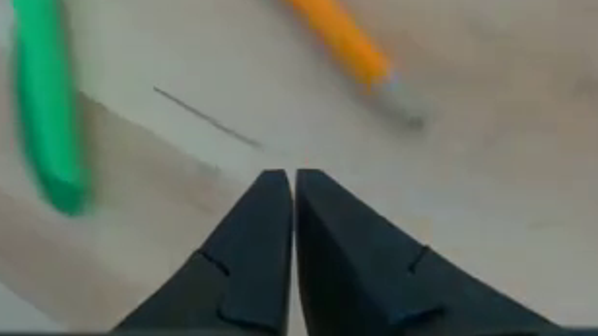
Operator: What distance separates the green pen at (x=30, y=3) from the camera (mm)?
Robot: Approximately 156 millimetres.
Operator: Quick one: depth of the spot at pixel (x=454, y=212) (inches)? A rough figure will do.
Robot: Its depth is about 6 inches.
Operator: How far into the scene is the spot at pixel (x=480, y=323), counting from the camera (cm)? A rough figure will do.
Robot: Roughly 6 centimetres.
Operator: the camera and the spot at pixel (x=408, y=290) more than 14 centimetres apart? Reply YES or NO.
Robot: NO
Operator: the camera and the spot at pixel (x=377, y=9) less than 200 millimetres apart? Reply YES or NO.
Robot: YES
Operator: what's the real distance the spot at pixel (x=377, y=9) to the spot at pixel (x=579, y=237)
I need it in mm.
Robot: 61 millimetres
